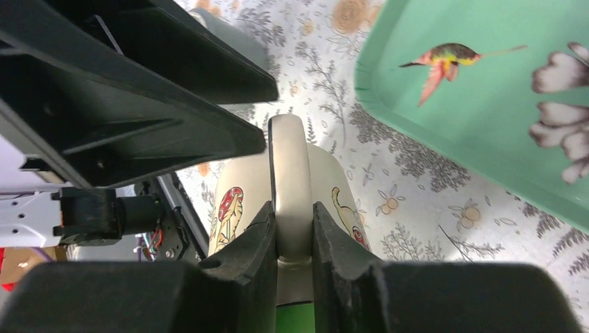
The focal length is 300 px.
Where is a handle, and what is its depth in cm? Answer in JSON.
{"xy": [287, 142], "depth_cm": 12.4}
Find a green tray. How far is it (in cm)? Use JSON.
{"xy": [473, 121], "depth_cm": 21.6}
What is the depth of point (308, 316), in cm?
12.3
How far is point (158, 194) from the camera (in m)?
0.514
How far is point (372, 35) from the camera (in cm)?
25.5
